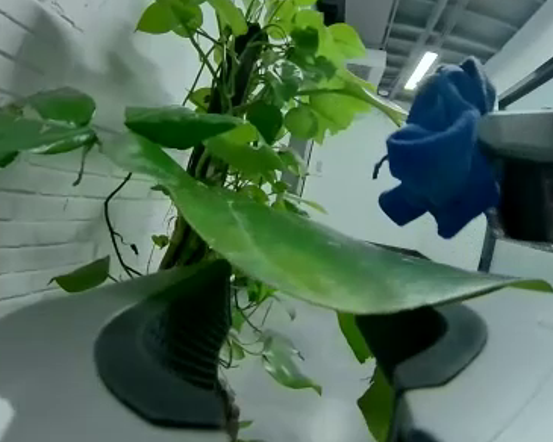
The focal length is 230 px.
<question>Say the depth of the cloth seen at <443, 167>.</question>
<answer>11 centimeters</answer>
<question>Looking at this photo, what's the depth of pixel <403, 56>?</question>
<answer>265 centimeters</answer>
<question>Tell me how far into the scene pixel <412, 62> sits, measured from the camera.</question>
<answer>262 centimeters</answer>
<question>At what distance from the camera does pixel <134, 285> appear?</question>
<answer>7 centimeters</answer>
<question>Is pixel <88, 41> located more distant from the camera compared to pixel <417, 56>?</question>
<answer>no</answer>
